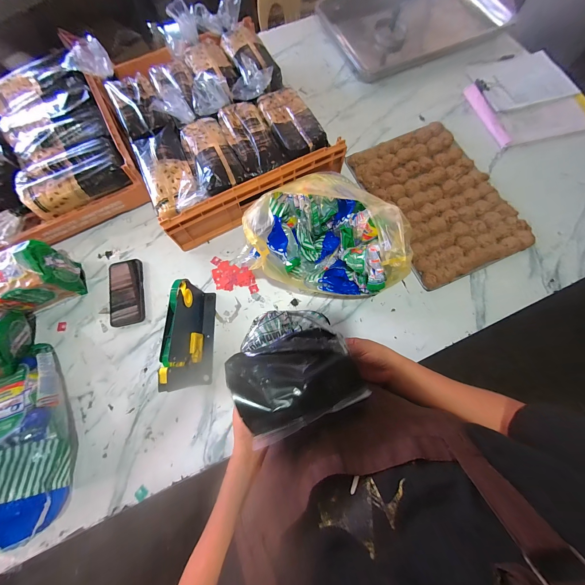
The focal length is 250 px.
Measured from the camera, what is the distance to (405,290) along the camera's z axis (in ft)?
2.029

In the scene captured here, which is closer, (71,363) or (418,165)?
(71,363)

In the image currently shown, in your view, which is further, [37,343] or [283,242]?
[37,343]

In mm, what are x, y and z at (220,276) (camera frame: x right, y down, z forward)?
(-186, -42, 635)

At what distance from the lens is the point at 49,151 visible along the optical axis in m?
0.621

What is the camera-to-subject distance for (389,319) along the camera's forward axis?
60.2 centimetres

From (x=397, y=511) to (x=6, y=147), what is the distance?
3.499 ft

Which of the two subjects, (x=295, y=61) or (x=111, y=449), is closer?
(x=111, y=449)

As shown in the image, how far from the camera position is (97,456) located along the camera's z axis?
0.529m

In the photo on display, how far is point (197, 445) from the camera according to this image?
1.737 feet

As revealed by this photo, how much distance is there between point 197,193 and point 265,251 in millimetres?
261

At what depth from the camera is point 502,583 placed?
5.60 inches

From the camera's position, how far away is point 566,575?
0.440ft

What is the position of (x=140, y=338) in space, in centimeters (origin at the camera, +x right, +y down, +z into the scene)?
(-36.7, 11.0, 59.5)

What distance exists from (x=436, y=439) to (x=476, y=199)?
693mm

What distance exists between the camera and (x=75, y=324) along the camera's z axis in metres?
0.646

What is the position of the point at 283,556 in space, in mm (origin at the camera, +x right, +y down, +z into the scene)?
(-7, 194, 181)

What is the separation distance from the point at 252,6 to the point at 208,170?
836 mm

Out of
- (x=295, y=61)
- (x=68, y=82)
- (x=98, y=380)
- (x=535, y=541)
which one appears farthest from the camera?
(x=295, y=61)

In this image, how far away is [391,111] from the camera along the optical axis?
2.561 feet

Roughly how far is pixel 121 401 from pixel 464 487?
64.5 centimetres

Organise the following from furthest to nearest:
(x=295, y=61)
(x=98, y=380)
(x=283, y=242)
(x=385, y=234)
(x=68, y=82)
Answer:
(x=295, y=61) → (x=68, y=82) → (x=98, y=380) → (x=283, y=242) → (x=385, y=234)

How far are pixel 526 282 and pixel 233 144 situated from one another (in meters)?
0.815
